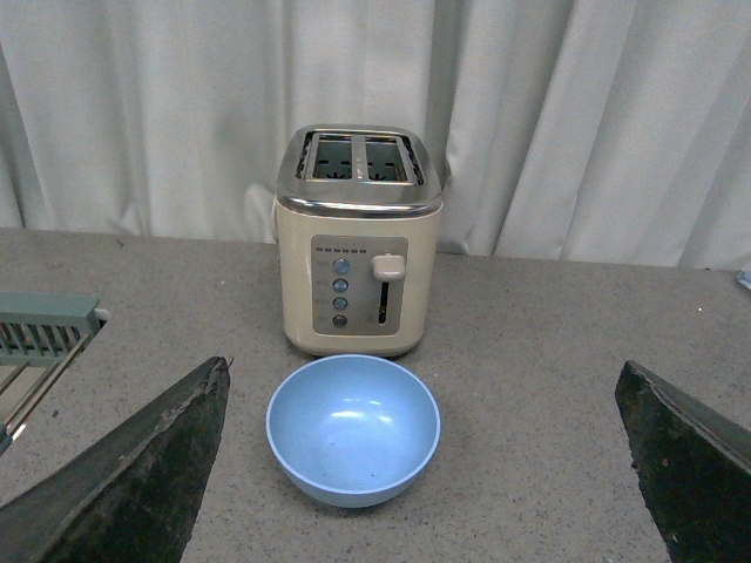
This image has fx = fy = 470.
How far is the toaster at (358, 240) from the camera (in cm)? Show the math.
True span ≈ 14.2 cm
Edge pixels: (279, 238), (436, 243)
Span in the image = √((436 − 279)² + (243 − 238)²) = 157 px
Depth = focal length × true span ÷ span in the image = 470 × 14.2 ÷ 157 = 42.5 cm
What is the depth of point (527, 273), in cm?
67.6
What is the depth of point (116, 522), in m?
0.064
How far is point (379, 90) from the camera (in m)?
0.587
